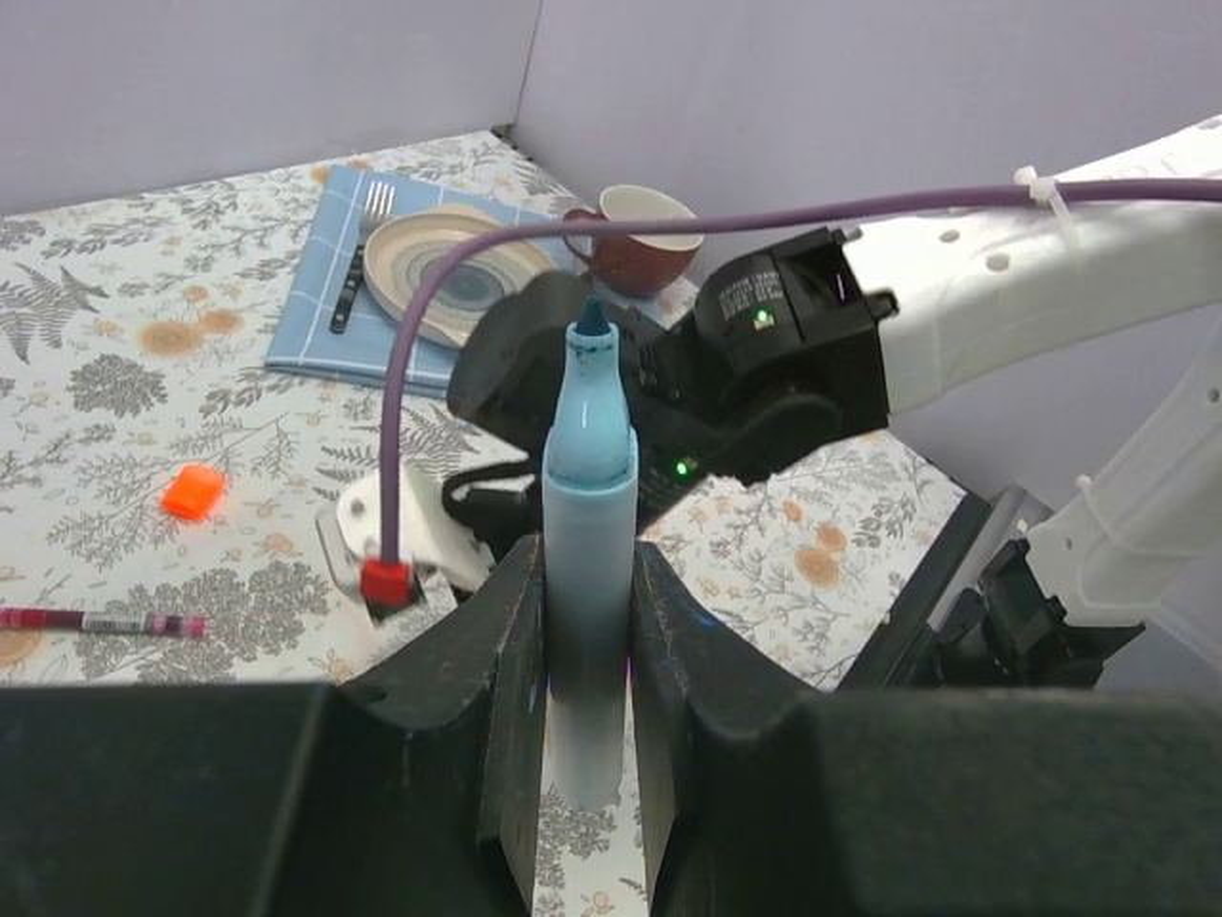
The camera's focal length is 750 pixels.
If this photo were flipped horizontally, which side would the orange cap at (197, 488) be on, right or left?
a: right b: left
=> a
Is the left half of the image free of the orange cap at (197, 488)?
a: no b: yes
=> a
